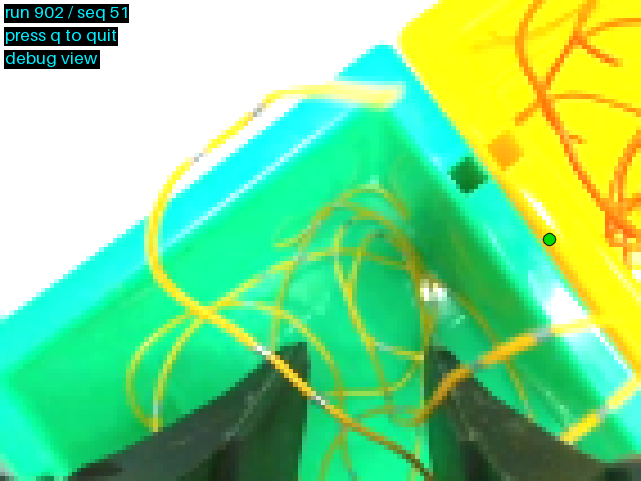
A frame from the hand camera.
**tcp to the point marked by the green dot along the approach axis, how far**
about 7 millimetres

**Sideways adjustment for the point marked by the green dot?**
right 41 millimetres

